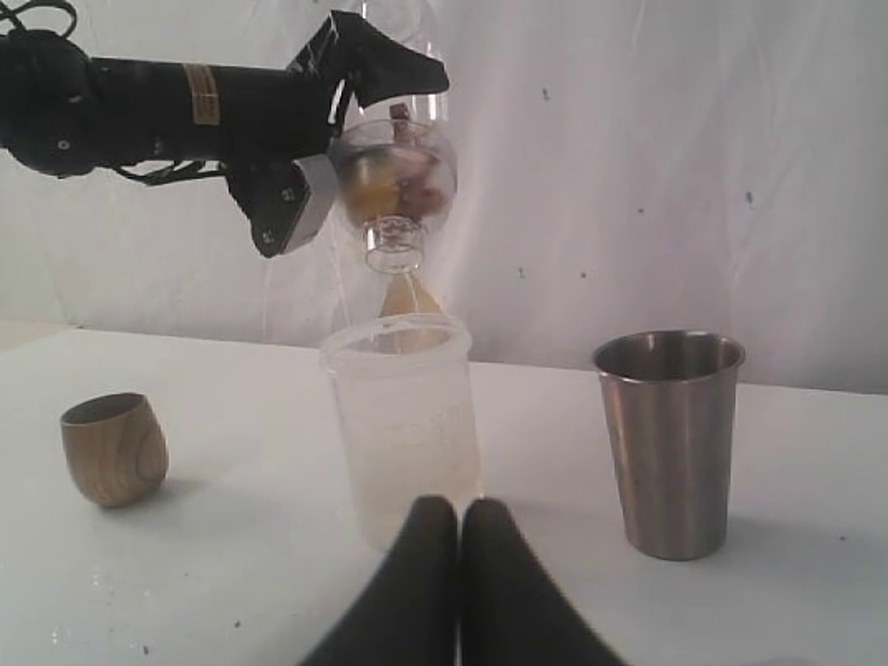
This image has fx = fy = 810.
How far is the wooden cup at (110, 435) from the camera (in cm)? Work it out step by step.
Physical size ~ 9.5 cm
Edges: (98, 399), (133, 502)
Size in the image = sqrt((133 - 98)**2 + (502 - 399)**2) = 109 px
Depth = focal length * physical size / size in the image = 810 * 9.5 / 109 = 70.6 cm
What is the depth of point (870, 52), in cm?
64.1
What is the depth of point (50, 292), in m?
1.370
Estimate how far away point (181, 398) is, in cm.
97.2
